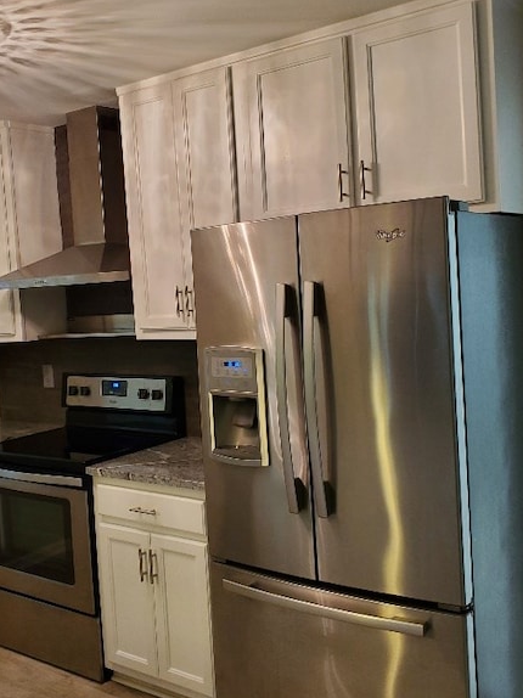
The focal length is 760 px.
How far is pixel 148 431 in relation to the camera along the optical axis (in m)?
3.61

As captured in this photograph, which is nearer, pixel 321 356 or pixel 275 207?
pixel 321 356

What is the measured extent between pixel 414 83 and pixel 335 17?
36 centimetres

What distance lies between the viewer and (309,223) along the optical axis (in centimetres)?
225

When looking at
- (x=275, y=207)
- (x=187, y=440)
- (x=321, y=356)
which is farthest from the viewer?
(x=187, y=440)

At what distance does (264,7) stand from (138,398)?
194 centimetres

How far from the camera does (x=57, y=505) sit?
10.3 ft

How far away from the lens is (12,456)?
3.25 m

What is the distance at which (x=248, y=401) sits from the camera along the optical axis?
8.24 ft

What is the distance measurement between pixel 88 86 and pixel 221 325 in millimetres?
1281

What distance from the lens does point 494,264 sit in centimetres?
232

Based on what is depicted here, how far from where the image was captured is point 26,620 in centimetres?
332

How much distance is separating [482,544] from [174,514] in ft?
3.62

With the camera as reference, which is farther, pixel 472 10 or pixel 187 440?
pixel 187 440

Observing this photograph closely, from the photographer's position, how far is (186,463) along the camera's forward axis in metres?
2.97

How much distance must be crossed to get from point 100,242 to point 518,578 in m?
2.19

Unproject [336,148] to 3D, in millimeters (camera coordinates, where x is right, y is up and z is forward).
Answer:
(250, 674, 2545)

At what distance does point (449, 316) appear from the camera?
2.06 m

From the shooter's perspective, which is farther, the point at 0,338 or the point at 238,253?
the point at 0,338

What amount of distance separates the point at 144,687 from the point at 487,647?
146cm

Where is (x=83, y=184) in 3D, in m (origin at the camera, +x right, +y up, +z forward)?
(-0.82, 0.76, 3.42)

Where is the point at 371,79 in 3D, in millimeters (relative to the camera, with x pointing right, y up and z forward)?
(356, 876, 2457)

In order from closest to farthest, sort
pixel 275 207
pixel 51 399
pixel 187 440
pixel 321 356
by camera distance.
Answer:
pixel 321 356 < pixel 275 207 < pixel 187 440 < pixel 51 399
